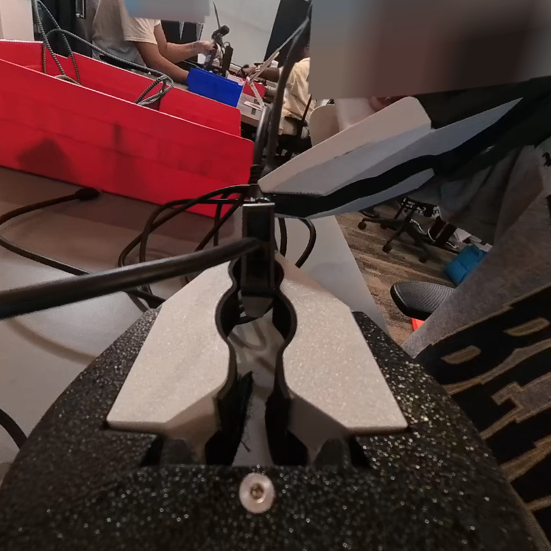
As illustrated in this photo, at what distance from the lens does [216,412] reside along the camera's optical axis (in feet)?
0.225

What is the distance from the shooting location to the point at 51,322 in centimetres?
18.1

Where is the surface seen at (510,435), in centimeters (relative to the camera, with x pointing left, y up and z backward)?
(-14.9, -10.4, -20.6)

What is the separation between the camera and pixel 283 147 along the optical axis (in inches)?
114.06

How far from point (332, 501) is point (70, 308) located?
0.690 ft

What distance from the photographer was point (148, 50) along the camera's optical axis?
1568 millimetres

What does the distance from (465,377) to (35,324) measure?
0.317 metres

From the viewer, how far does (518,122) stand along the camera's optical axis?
5.44 inches

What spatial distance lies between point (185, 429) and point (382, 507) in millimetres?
39

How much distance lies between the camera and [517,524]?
2.05 inches

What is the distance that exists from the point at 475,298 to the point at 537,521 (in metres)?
0.158

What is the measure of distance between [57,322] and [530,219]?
1.159ft

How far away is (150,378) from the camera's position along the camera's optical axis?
70 millimetres

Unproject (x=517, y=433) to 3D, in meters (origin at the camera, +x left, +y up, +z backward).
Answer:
(-0.151, -0.100, -0.203)

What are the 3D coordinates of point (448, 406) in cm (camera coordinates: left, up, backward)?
(-3.8, -2.9, -7.0)

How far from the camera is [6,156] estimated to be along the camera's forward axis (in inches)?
11.55

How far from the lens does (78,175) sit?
1.038 ft

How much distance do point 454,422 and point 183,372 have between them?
0.061m
